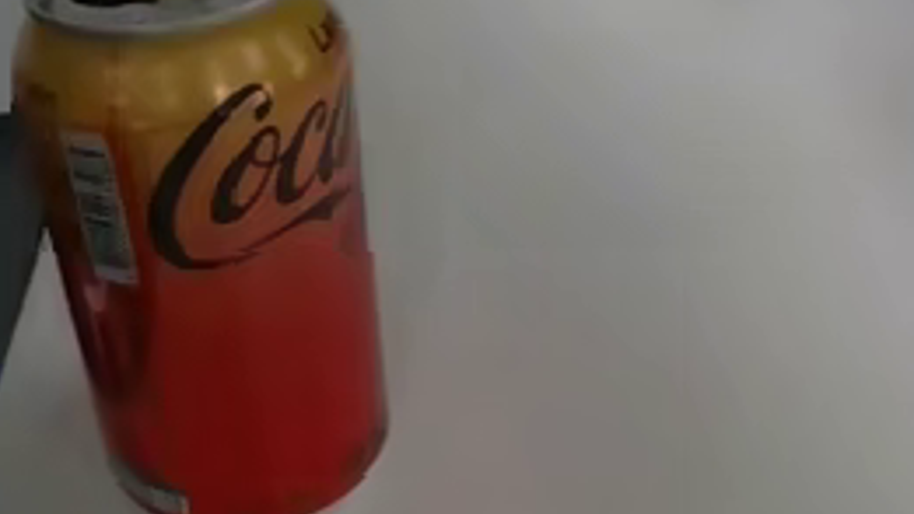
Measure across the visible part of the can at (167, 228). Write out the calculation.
Real size ≈ 5.8 cm
Edge pixels: (54, 240), (361, 208)
Apparent size = √((361 - 54)² + (240 - 208)²) = 309 px
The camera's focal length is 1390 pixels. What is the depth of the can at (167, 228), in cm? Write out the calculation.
Depth = focal length · real size / apparent size = 1390 · 5.8 / 309 = 26.1 cm
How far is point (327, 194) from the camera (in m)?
0.26
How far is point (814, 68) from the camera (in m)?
0.47
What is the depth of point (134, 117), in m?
0.23
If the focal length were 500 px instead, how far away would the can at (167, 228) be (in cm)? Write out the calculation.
Depth = focal length · real size / apparent size = 500 · 5.8 / 309 = 9.4 cm
